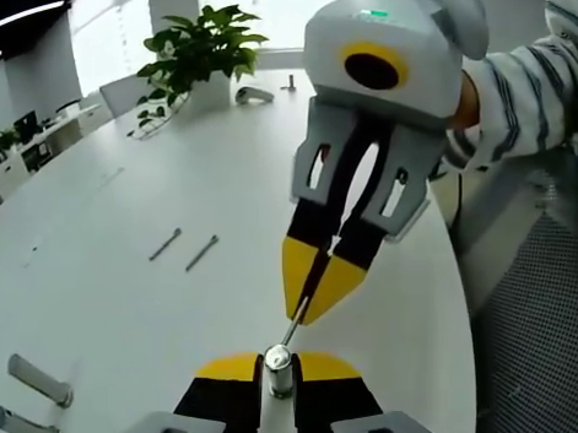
- So how far away from us is the point at (444, 340) in this picture?
- about 16.6 cm
- At what distance from the camera does the point at (236, 420) appear?
- about 5.6 cm
- The point at (298, 330) is how far from the camera?
- about 18.5 cm
- Give me the range from the camera to the point at (371, 203).
- about 13.0 cm
- In three-dimensional space, how far apart are the point at (147, 201) and the point at (129, 396)?
- about 28.0 cm
- Which is closest to the camera between the point at (147, 201) and the point at (92, 295)?
- the point at (92, 295)
- What's the distance to the point at (129, 396) from the camera position?
- about 13.3 cm
